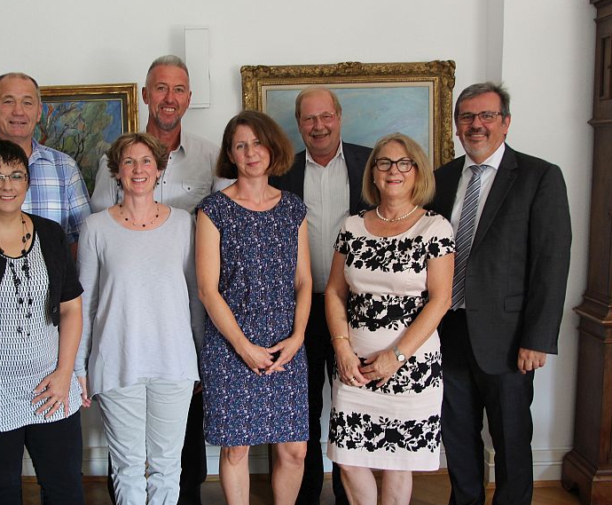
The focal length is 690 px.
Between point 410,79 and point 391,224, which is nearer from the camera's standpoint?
point 391,224

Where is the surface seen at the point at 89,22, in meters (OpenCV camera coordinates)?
(-1.06, -1.12, 3.41)

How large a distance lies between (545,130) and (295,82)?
3.97ft

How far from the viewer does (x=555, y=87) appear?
125 inches

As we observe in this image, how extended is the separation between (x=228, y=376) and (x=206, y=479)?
1.29 meters

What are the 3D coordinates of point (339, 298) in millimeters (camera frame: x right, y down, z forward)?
(123, 171, 2551)

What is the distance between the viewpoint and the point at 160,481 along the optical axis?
2537mm

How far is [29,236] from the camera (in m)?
2.25

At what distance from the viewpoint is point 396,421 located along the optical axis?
241 centimetres

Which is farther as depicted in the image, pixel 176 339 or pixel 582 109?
pixel 582 109

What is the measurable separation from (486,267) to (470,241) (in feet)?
0.39

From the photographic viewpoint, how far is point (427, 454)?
7.90ft

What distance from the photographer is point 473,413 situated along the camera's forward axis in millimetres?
2708

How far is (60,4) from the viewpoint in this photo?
340 cm

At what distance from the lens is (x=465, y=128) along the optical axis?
2.59 meters

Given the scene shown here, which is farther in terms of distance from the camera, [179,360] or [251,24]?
[251,24]

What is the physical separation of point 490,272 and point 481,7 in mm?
1583

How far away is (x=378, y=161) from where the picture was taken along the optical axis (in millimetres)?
2435

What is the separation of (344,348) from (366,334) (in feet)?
0.31

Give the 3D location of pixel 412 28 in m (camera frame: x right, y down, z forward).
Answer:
(0.53, -1.11, 3.43)

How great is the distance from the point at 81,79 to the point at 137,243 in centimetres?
141
